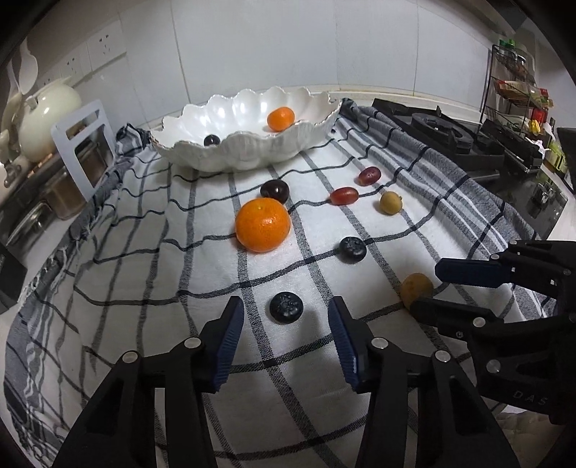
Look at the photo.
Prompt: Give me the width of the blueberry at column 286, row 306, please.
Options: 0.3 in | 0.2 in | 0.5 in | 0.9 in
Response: 0.9 in

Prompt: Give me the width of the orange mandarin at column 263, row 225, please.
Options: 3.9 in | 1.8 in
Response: 1.8 in

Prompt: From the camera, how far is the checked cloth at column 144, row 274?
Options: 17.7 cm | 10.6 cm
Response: 17.7 cm

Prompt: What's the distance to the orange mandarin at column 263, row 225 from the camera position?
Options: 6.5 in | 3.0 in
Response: 6.5 in

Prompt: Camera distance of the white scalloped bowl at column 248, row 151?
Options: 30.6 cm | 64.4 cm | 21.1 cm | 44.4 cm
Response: 21.1 cm

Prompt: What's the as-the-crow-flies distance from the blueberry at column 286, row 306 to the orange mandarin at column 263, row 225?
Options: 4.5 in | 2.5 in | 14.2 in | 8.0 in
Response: 2.5 in

